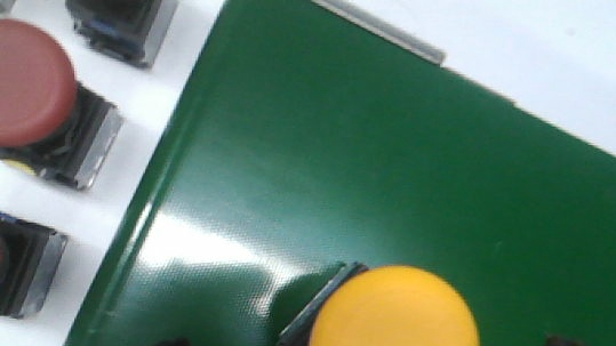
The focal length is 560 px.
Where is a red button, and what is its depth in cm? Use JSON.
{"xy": [37, 71], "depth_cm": 17.0}
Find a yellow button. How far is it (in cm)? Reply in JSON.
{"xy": [394, 342], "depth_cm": 13.2}
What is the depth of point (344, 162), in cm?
19.7
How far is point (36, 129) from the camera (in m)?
0.170
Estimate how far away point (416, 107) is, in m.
0.203
